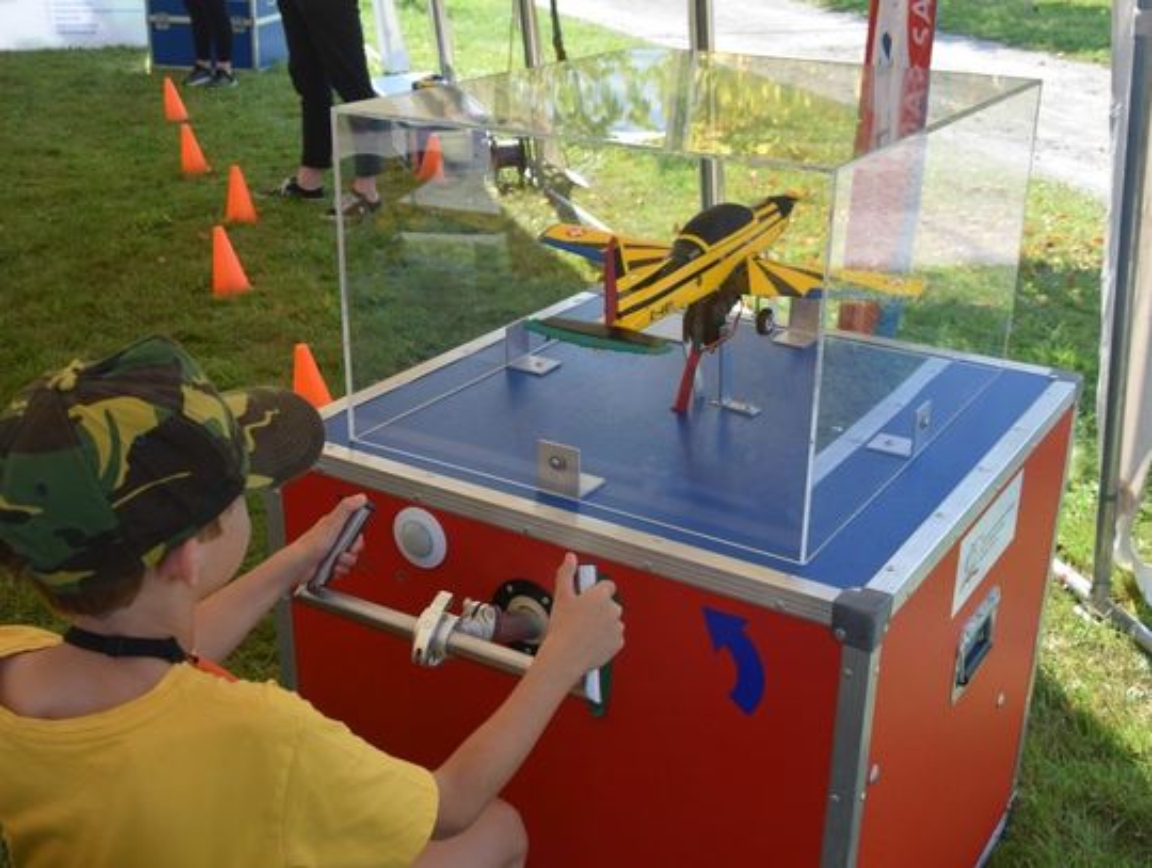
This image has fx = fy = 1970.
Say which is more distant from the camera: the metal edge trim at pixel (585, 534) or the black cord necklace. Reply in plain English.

The more distant is the metal edge trim.

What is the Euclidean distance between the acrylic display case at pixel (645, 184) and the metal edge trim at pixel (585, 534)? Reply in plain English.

The distance is about 0.57m.

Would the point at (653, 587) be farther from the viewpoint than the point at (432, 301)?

no

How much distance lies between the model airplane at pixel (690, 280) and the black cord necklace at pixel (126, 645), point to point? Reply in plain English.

About 0.87m apart.

